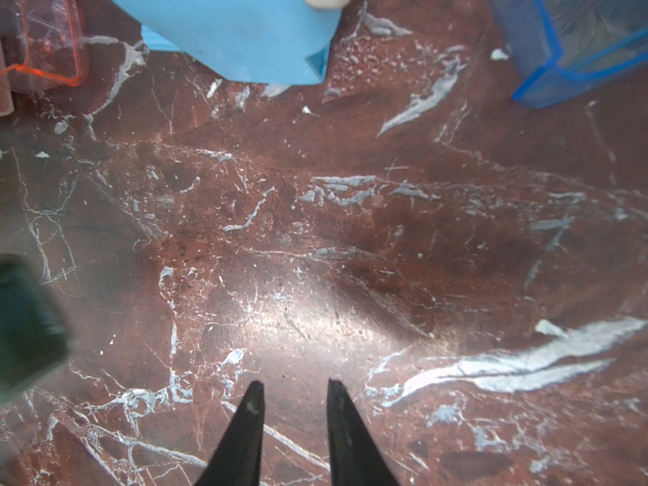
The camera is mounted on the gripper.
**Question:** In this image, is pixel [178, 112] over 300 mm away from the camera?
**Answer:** nope

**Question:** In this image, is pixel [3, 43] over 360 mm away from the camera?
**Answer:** nope

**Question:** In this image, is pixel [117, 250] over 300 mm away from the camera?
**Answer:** nope

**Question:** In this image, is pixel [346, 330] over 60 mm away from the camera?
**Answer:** yep

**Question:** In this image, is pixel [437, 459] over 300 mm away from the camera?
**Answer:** nope

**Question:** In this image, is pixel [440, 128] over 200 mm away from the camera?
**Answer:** nope

